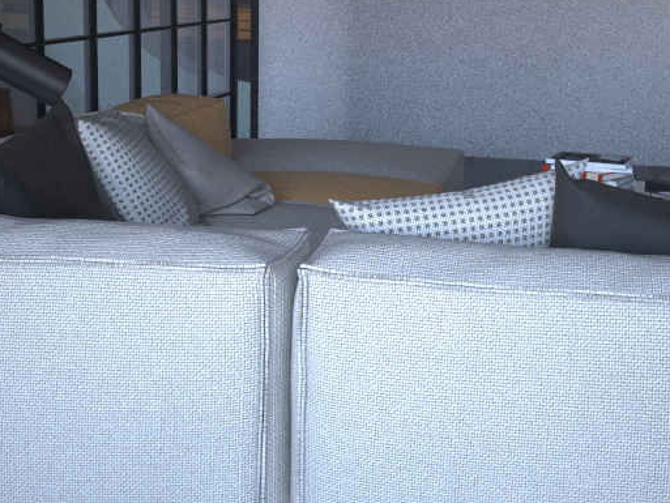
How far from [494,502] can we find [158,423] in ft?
1.75

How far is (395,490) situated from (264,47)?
216 inches

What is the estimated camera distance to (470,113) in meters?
6.86

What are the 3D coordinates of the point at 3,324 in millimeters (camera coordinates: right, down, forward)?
(-516, 112, 1893)

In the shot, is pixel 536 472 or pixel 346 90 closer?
pixel 536 472

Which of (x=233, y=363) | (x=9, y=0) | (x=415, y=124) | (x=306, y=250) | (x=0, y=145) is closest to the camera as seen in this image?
(x=233, y=363)

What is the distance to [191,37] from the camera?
212 inches

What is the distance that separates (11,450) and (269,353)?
432 millimetres

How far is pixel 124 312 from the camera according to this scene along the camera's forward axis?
186 cm

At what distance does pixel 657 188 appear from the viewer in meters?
3.74

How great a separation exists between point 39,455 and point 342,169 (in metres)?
2.49

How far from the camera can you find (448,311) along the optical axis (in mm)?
1757

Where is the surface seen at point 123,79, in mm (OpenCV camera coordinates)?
(-834, -685, 4658)

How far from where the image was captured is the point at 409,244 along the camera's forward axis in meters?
1.85

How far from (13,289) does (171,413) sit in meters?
0.32

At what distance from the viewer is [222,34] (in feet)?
19.2

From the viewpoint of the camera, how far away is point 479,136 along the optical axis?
22.6 feet

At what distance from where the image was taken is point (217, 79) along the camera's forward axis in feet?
19.1

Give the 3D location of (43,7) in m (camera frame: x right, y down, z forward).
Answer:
(-0.97, -0.82, 3.95)

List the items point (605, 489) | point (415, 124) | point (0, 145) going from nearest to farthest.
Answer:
point (605, 489)
point (0, 145)
point (415, 124)

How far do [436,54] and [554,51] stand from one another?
70cm

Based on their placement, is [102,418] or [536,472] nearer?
[536,472]

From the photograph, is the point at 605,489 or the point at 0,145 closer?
the point at 605,489
